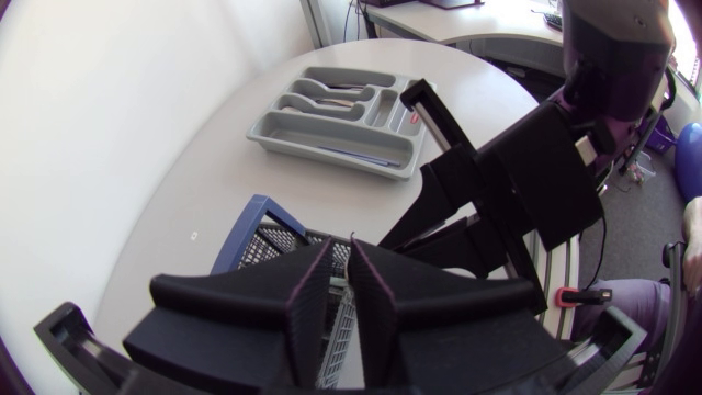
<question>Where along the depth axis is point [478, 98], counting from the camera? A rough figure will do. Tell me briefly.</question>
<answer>Point [478, 98] is at a depth of 0.52 m.</answer>
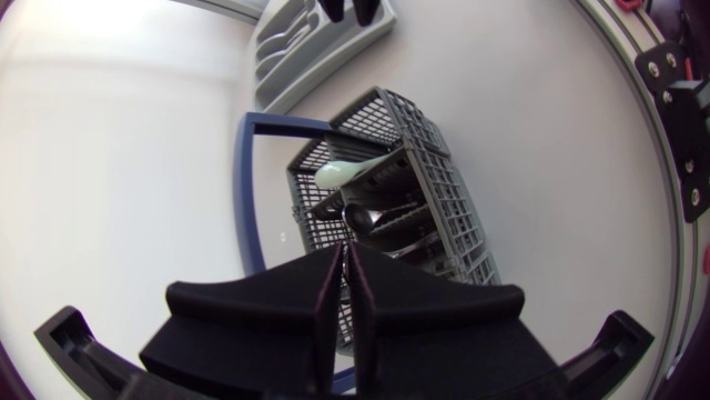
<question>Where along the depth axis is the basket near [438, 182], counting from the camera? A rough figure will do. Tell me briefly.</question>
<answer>The basket near [438, 182] is at a depth of 0.19 m.</answer>
